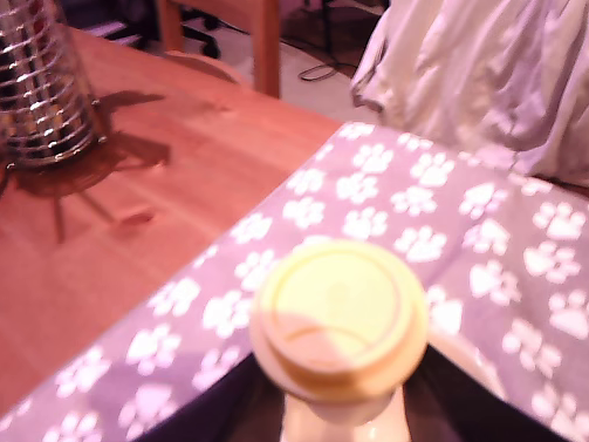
nearest to cam (pixel (x=281, y=189)|pixel (x=494, y=271)): Pixel (x=494, y=271)
depth reading for pixel (x=110, y=412): 29.7 cm
which farther pixel (x=2, y=141) vs pixel (x=80, y=342): Pixel (x=2, y=141)
camera-to-pixel (x=524, y=400) distance: 25.5 cm
pixel (x=494, y=271) / pixel (x=80, y=342) distance: 26.2 cm
